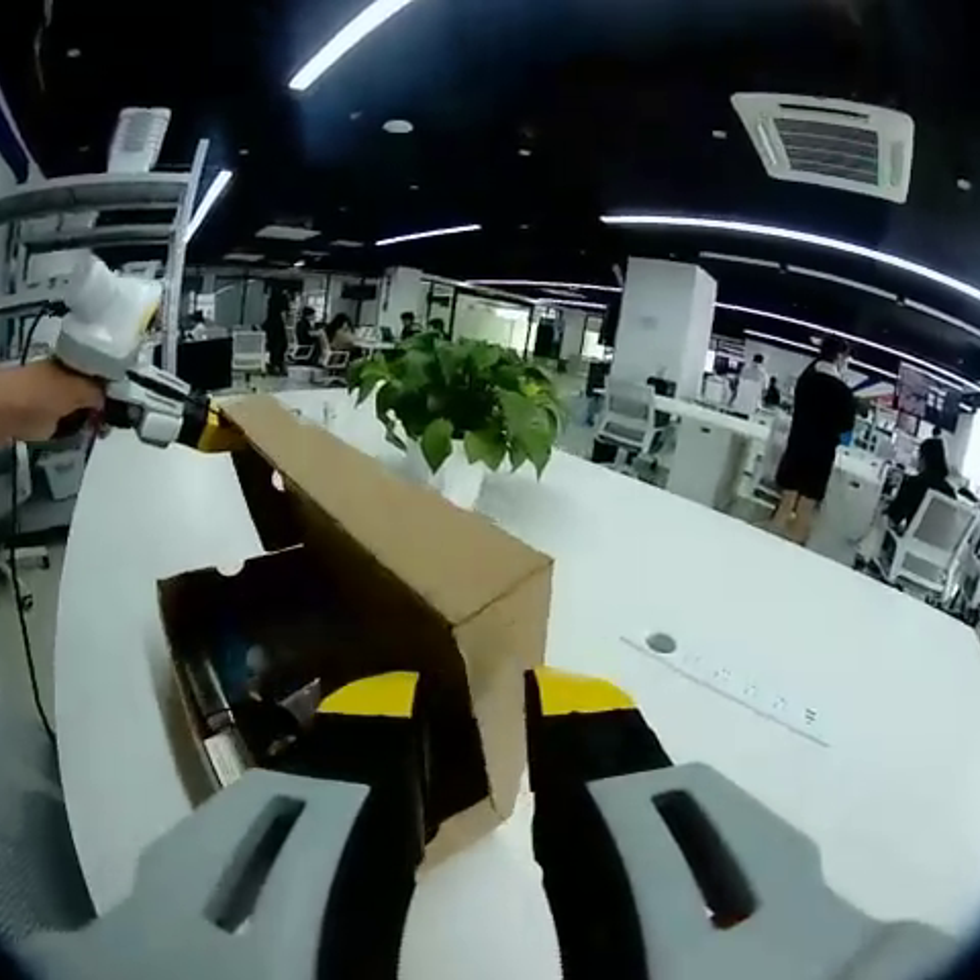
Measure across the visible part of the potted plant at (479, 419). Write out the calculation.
Actual size ≈ 28.6 cm
Endpoints: (403, 343), (523, 463)
Size in pixels = sqrt((523 - 403)^2 + (463 - 343)^2) = 170 px
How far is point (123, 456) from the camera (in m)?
0.765
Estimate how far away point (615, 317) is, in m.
5.333
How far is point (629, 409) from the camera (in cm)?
321.1
